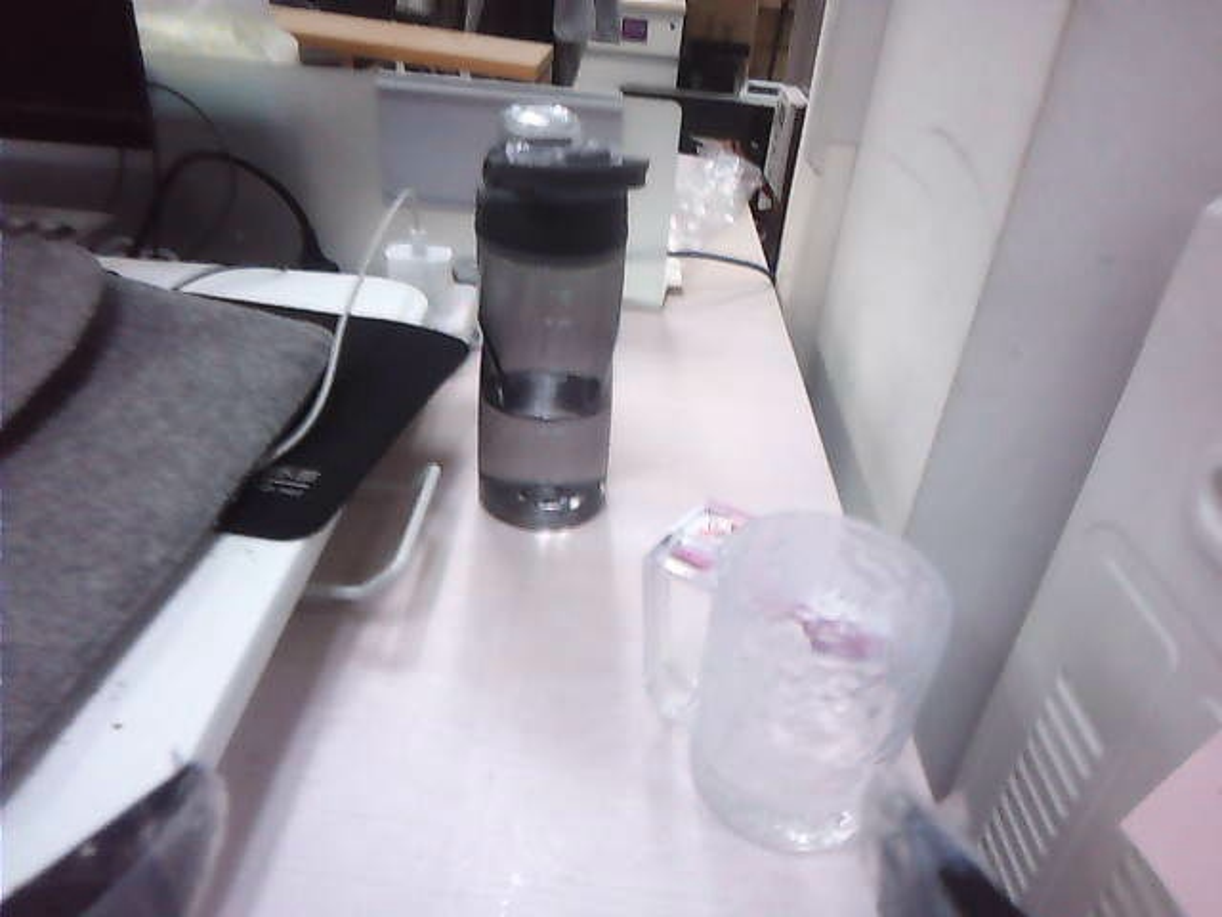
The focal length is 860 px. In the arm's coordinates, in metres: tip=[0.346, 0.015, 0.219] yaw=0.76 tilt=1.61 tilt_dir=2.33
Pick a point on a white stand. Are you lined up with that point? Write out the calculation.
White stand: at (144, 717)
Going straight down, the gripper lands: below the image
Error right in the image ~ -0.140 m
Error up in the image ~ 0.134 m
Image right, in the arm's axes = (cos(yaw), sin(yaw)) = (cos(0.76), sin(0.76)) = (0.725, 0.689)
Image up, in the arm's axes = (-sin(yaw), cos(yaw)) = (-0.689, 0.725)
Move = error right * image right + error up * image up = -0.140 * (0.725, 0.689) + 0.134 * (-0.689, 0.725) = (-0.194, 0.001) m
New position = tip + move = (0.346, 0.015) + (-0.194, 0.001) = (0.152, 0.016) m
Distance to move = sqrt((-0.194)**2 + 0.001**2) = 0.194 m
Lined up (within 0.02 m)? 0.194 >= 0.02, so no
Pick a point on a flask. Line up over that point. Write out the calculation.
Flask: at (548, 323)
Going straight down, the gripper lands: below the image
Error right in the image ~ -0.030 m
Error up in the image ~ 0.327 m
Image right, in the arm's axes = (cos(yaw), sin(yaw)) = (cos(0.76), sin(0.76)) = (0.725, 0.689)
Image up, in the arm's axes = (-sin(yaw), cos(yaw)) = (-0.689, 0.725)
Move = error right * image right + error up * image up = -0.030 * (0.725, 0.689) + 0.327 * (-0.689, 0.725) = (-0.247, 0.216) m
New position = tip + move = (0.346, 0.015) + (-0.247, 0.216) = (0.099, 0.231) m
Distance to move = sqrt((-0.247)**2 + 0.216**2) = 0.328 m
Lined up before moving (within 0.02 m)? 0.328 >= 0.02, so no
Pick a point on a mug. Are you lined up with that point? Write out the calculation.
Mug: at (812, 677)
Going straight down, the gripper lands: below the image
Error right in the image ~ 0.067 m
Error up in the image ~ 0.149 m
Image right, in the arm's axes = (cos(yaw), sin(yaw)) = (cos(0.76), sin(0.76)) = (0.725, 0.689)
Image up, in the arm's axes = (-sin(yaw), cos(yaw)) = (-0.689, 0.725)
Move = error right * image right + error up * image up = 0.067 * (0.725, 0.689) + 0.149 * (-0.689, 0.725) = (-0.054, 0.154) m
New position = tip + move = (0.346, 0.015) + (-0.054, 0.154) = (0.292, 0.169) m
Distance to move = sqrt((-0.054)**2 + 0.154**2) = 0.163 m
Lined up (within 0.02 m)? 0.163 >= 0.02, so no
